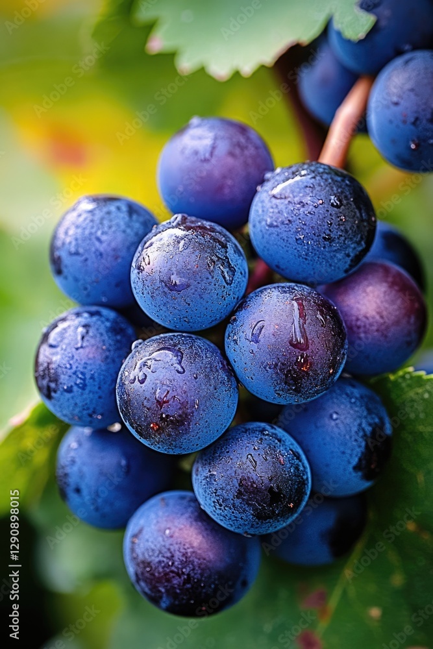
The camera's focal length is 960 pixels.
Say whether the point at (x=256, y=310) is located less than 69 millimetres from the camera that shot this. nope
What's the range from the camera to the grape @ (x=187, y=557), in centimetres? 10.8 centimetres
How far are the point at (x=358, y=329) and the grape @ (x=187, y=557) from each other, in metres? 0.032 metres
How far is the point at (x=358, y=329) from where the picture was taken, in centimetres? 11.1 centimetres
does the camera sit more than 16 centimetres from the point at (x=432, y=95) nope
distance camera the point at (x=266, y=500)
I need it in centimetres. 10.3 centimetres
